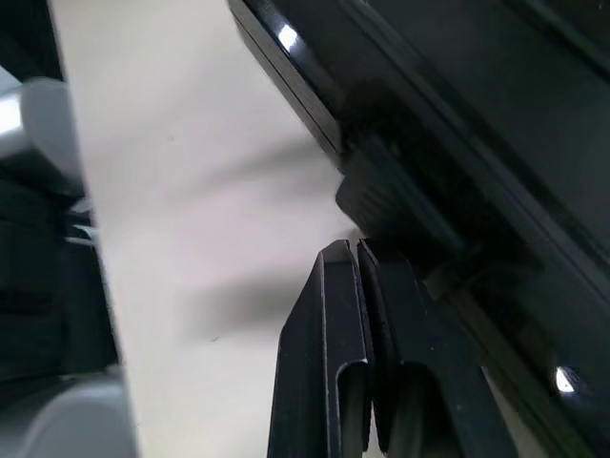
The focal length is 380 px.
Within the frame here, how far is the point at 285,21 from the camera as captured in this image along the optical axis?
0.091 meters

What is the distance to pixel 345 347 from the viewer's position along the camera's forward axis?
6.0cm

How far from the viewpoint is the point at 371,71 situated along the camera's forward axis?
0.259ft

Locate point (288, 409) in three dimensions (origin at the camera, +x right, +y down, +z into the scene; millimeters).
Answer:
(-2, 26, 54)

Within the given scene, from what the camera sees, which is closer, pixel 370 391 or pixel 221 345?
pixel 370 391

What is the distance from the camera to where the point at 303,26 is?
0.289ft

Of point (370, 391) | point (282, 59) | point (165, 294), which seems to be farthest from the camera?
point (165, 294)

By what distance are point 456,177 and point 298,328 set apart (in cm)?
4.0

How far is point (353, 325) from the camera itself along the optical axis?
6.3cm

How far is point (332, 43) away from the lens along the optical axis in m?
0.084

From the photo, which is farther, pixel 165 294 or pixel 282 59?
pixel 165 294

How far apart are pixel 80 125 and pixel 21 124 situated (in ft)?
0.517

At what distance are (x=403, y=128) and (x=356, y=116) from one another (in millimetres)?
11

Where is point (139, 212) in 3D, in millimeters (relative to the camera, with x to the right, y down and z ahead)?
(-60, -6, 140)

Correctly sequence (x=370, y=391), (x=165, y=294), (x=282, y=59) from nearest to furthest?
(x=370, y=391) < (x=282, y=59) < (x=165, y=294)

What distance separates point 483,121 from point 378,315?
0.041 m

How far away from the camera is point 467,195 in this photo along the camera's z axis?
6.9 centimetres

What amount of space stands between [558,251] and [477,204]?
1.5cm

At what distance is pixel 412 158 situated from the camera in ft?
0.245

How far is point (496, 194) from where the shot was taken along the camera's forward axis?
0.067m

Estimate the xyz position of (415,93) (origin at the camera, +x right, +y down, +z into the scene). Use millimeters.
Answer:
(23, -27, 74)

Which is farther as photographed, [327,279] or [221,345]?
[221,345]
